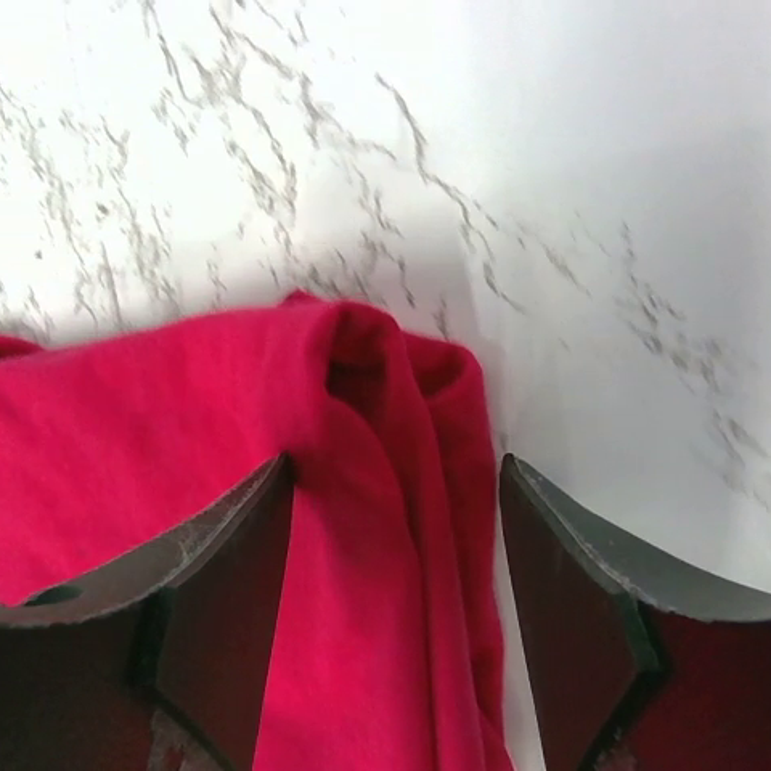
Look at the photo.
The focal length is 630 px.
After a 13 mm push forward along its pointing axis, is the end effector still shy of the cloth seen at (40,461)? yes
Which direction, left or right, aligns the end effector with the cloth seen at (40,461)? left
